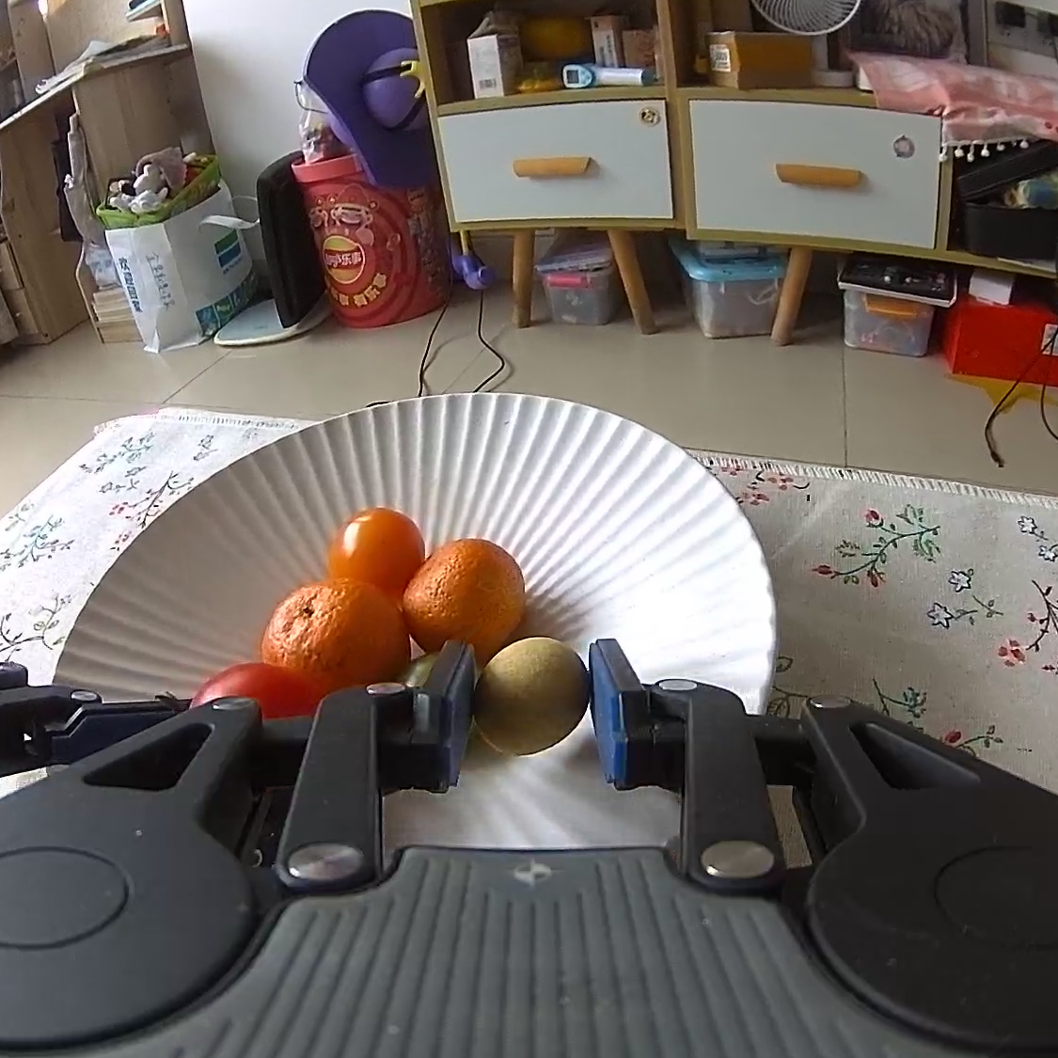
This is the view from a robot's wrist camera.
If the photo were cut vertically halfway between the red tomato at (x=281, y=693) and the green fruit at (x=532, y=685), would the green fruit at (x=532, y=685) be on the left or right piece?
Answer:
right
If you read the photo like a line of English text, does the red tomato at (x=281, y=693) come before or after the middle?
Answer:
before
